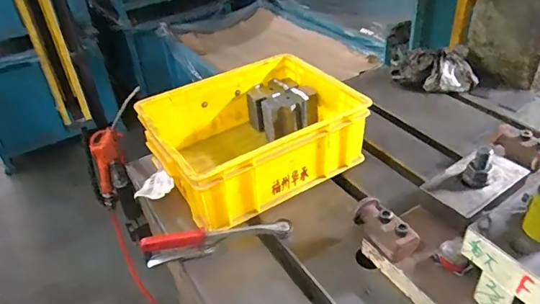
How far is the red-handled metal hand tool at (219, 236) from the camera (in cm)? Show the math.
Edge pixels: (148, 253), (291, 222)
True size parallel to the image plane ≈ 21.3 cm
Size in the image = √((291 - 148)² + (253 - 222)²) = 146 px
Focal length ≈ 440 px
Distance = focal length · true size / size in the image = 440 · 21.3 / 146 = 64.2 cm
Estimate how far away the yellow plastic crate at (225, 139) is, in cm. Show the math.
Edge pixels: (163, 169), (371, 100)
True size parallel to the image plane ≈ 39.6 cm
Size in the image = √((371 - 163)² + (169 - 100)²) = 219 px
Distance = focal length · true size / size in the image = 440 · 39.6 / 219 = 79.6 cm
